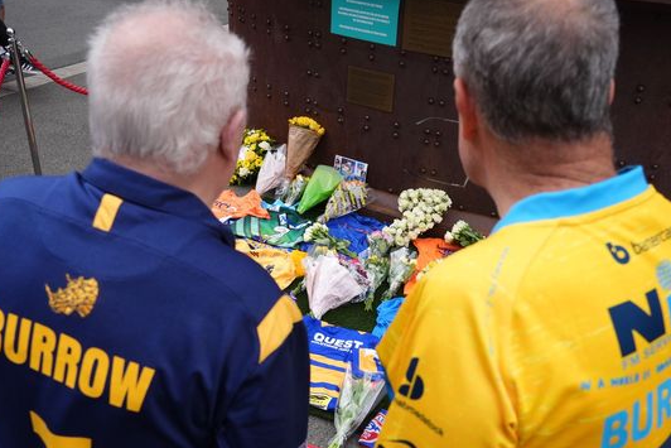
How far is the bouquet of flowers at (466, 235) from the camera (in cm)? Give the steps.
Opposite edges: (453, 224), (476, 242)
Actual size ~ 21.3 cm
Size in pixels = sqrt((476 - 453)**2 + (242 - 224)**2) = 29 px
Focal length ~ 640 px
Distance = focal length * actual size / size in pixels = 640 * 21.3 / 29 = 470.1 cm
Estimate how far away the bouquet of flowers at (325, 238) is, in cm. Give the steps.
Opposite edges: (306, 227), (353, 257)
Actual size ~ 39.9 cm
Size in pixels = sqrt((353 - 306)**2 + (257 - 227)**2) = 56 px
Distance = focal length * actual size / size in pixels = 640 * 39.9 / 56 = 456.0 cm
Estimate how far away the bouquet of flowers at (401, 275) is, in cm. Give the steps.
Opposite edges: (401, 247), (395, 296)
Actual size ~ 33.6 cm
Size in pixels = sqrt((401 - 395)**2 + (296 - 247)**2) = 49 px
Distance = focal length * actual size / size in pixels = 640 * 33.6 / 49 = 438.9 cm
